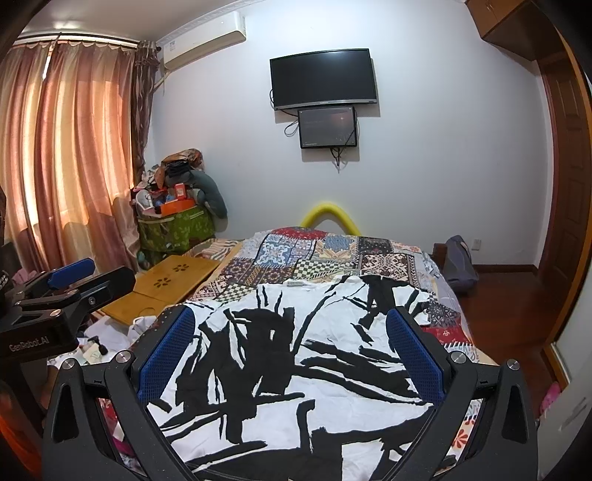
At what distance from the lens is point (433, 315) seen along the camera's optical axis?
0.410 m

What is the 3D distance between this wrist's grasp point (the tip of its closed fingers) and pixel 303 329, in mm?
331

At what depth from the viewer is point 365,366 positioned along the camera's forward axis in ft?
1.081

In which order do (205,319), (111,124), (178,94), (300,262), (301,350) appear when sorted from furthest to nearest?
(178,94)
(111,124)
(300,262)
(205,319)
(301,350)

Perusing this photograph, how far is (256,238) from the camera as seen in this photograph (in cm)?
102.7

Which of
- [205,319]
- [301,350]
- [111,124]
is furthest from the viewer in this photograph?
[111,124]

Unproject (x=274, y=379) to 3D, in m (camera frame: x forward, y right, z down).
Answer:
(0.299, -0.021, 0.200)

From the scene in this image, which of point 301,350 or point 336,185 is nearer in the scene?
point 301,350

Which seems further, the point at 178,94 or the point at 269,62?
the point at 178,94

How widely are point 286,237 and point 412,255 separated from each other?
54.2 cm

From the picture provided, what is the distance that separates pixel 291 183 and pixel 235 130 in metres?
0.651

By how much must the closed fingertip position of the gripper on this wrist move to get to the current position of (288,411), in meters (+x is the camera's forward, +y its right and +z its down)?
(0.110, -0.001, 0.177)

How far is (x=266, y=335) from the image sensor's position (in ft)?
1.434

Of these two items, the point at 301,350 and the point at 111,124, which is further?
the point at 111,124

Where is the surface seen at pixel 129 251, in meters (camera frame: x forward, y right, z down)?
(1.560, -1.311, 0.043)

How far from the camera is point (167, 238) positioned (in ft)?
5.418

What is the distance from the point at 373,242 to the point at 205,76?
195.6 centimetres

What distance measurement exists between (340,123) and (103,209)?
74.57 inches

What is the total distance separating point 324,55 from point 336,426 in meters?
1.857

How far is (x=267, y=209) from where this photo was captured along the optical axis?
1.837m

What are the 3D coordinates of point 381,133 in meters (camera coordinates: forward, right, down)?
(1.376, 0.656, -0.789)

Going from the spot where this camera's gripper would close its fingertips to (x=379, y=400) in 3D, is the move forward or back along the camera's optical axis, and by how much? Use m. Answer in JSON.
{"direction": "forward", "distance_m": 0.124}

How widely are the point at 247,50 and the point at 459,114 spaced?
1.739 m

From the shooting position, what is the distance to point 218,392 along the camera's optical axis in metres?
0.272

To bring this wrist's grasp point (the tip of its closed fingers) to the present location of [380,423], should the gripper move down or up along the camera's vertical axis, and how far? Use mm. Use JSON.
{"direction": "down", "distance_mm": 194}

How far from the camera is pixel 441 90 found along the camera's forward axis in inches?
42.88

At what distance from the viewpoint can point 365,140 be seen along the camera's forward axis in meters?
1.429
